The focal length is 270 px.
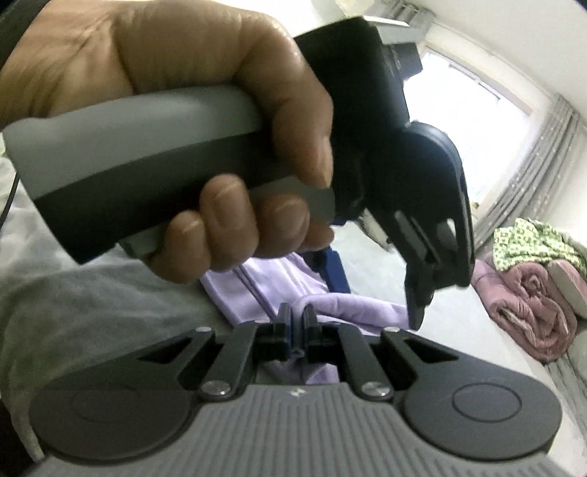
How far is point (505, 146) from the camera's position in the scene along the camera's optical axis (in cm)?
198.6

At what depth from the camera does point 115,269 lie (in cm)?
17.6

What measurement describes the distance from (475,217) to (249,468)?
263.9 cm

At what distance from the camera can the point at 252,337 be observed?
0.267 feet

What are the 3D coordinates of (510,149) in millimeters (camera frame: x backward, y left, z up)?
(-1964, -2129, 938)

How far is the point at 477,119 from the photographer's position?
2093 mm

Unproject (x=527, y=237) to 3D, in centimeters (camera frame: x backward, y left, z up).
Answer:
(-90.3, -104.6, 2.4)

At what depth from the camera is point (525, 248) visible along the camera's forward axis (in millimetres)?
845

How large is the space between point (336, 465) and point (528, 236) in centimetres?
136.7

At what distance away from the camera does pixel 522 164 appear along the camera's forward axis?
173.2 cm

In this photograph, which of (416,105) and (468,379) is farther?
(416,105)

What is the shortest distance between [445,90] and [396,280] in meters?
2.685

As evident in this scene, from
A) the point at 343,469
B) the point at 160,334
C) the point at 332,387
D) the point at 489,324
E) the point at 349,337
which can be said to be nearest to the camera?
the point at 343,469

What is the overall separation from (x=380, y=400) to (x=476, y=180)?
2854 mm

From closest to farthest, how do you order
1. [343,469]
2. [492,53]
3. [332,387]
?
[343,469]
[332,387]
[492,53]

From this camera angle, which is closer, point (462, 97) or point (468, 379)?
point (468, 379)

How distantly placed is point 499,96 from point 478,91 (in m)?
0.238

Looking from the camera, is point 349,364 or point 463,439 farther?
point 349,364

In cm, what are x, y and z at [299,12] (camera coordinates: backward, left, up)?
(-161.8, -2.2, 187.5)

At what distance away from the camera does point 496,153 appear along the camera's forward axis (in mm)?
2050

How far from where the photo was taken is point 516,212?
1.815m

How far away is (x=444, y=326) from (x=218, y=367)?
1.847ft

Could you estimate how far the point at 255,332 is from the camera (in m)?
0.086
